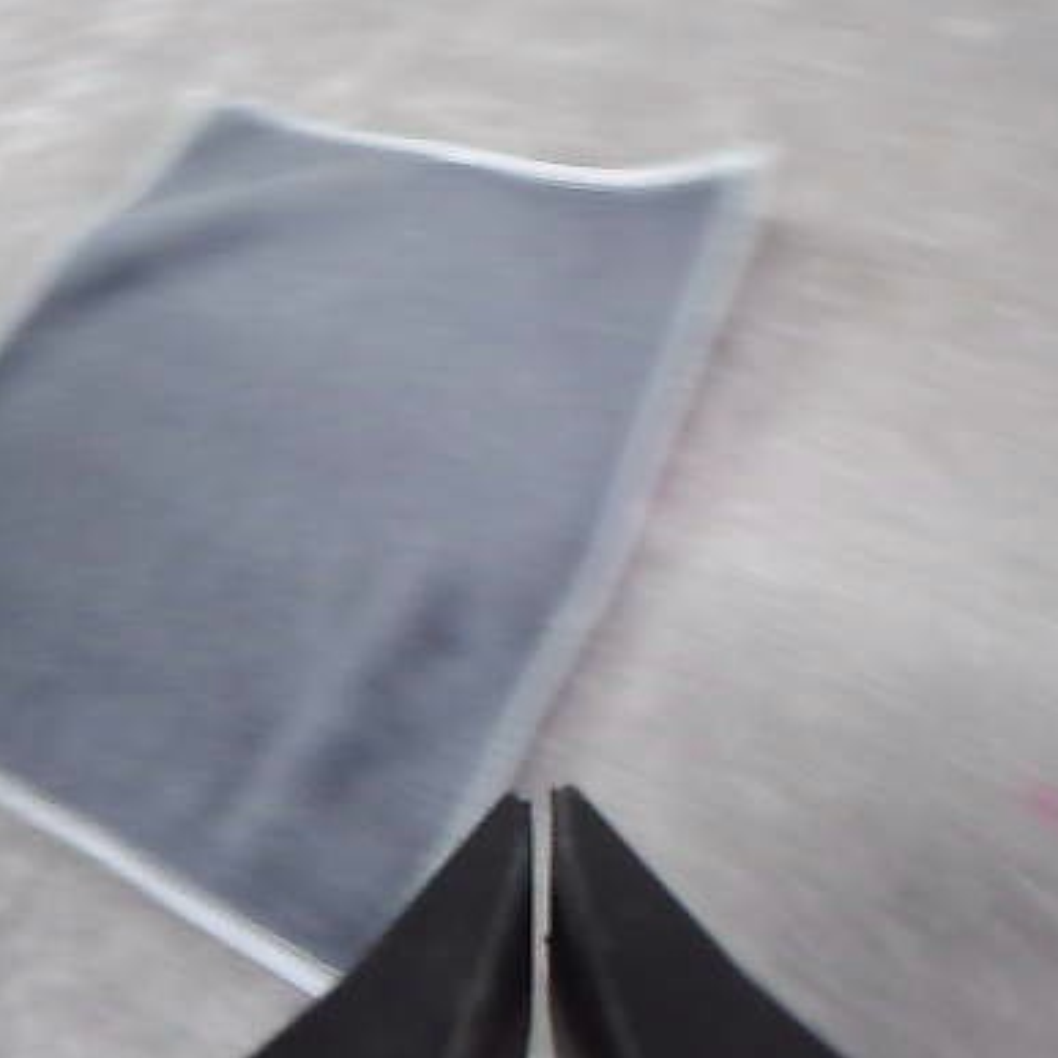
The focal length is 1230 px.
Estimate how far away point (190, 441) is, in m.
0.37
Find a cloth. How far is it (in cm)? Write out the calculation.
Location: (282, 498)
Opposite edges: (20, 816), (569, 167)
Size in pixels = √((569 − 20)² + (816 − 167)²) = 850 px
Physical size ≈ 25.7 cm
Distance from the camera = focal length × physical size / size in pixels = 1230 × 25.7 / 850 = 37.2 cm
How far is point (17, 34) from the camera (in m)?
0.50
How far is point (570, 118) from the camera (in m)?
0.42
